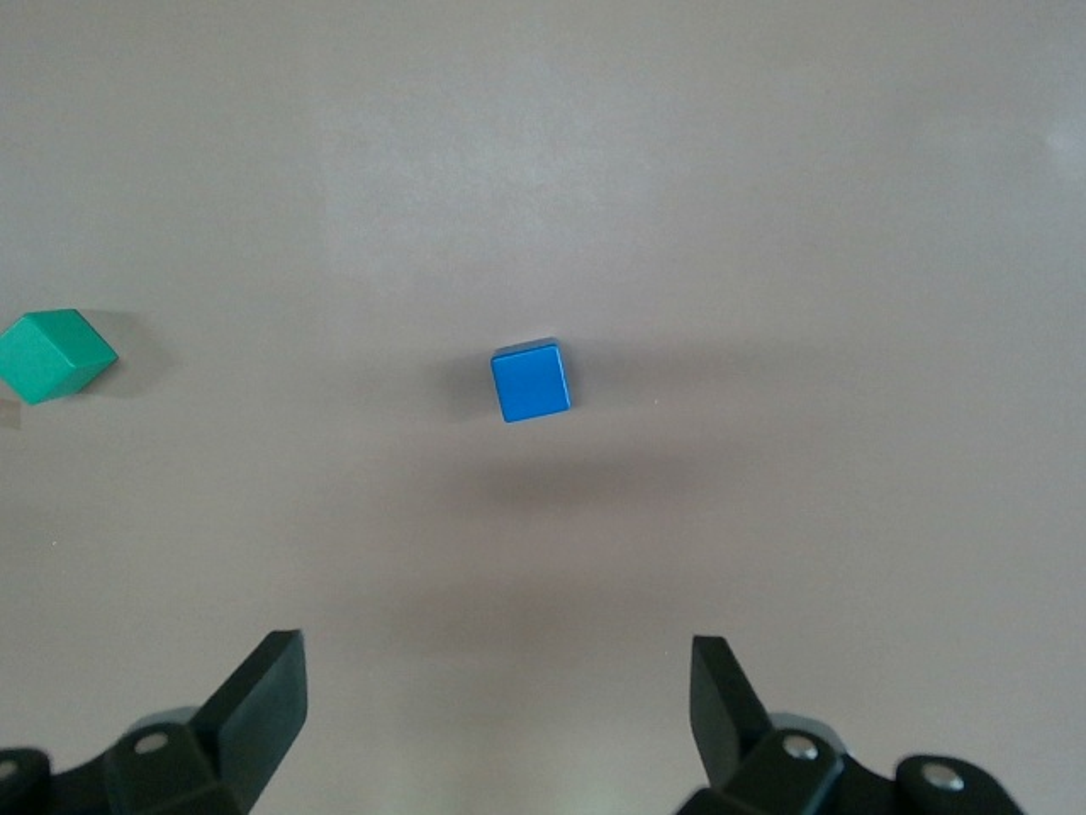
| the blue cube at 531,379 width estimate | 5.1 centimetres. |
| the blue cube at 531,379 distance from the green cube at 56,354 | 33.9 centimetres. |
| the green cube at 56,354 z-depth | 46.3 centimetres. |
